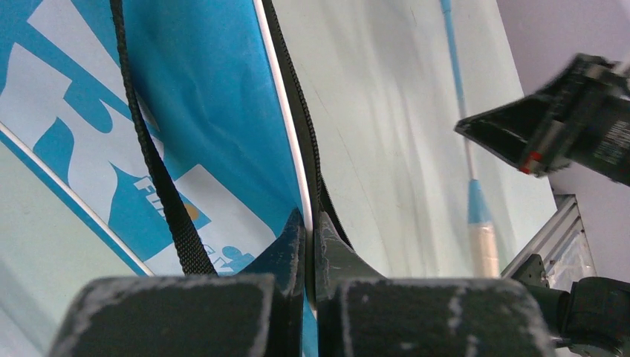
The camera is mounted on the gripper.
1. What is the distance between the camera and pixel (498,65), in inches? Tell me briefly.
Roughly 20.9 inches from the viewpoint.
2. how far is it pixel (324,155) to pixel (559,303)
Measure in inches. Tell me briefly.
approx 14.3 inches
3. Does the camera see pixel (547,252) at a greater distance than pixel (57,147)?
Yes.
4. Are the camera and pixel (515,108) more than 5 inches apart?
Yes.
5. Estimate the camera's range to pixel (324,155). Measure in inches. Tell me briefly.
Approximately 12.5 inches.
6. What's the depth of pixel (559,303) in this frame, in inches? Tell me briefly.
Approximately 15.9 inches.
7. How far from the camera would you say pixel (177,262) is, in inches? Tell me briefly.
9.3 inches from the camera.
